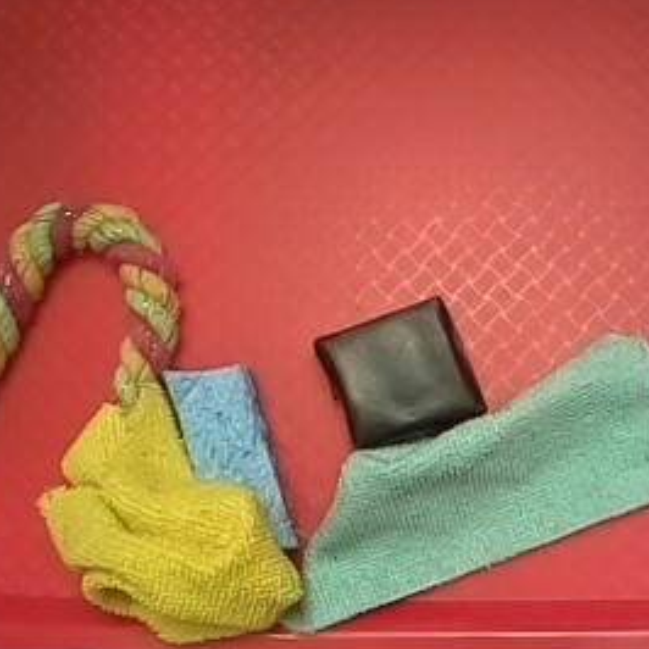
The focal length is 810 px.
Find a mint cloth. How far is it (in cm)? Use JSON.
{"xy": [511, 481], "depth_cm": 29.1}
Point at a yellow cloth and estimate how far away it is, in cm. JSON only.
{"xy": [169, 528], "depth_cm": 27.4}
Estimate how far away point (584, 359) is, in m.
0.292
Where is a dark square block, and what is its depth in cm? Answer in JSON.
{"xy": [396, 367], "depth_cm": 28.6}
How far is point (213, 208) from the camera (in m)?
0.308
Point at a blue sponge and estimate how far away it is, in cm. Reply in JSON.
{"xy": [235, 440], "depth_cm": 28.4}
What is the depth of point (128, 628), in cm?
28.9
